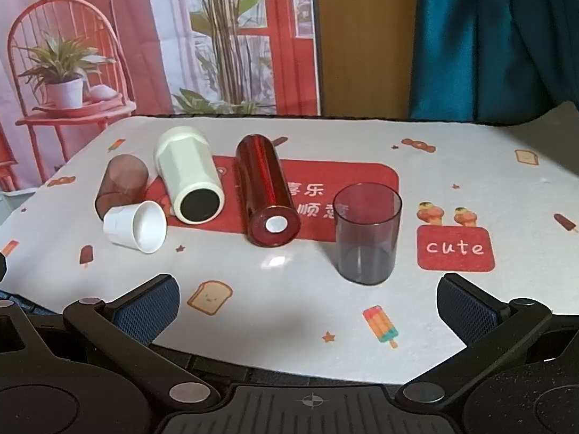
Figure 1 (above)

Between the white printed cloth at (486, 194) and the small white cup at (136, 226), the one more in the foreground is the small white cup.
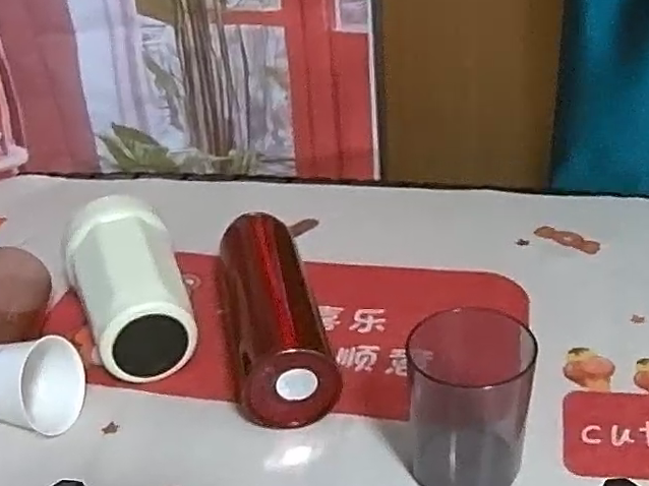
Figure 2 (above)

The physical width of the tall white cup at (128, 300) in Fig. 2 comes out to 72 mm.
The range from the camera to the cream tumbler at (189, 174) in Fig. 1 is 493 mm.
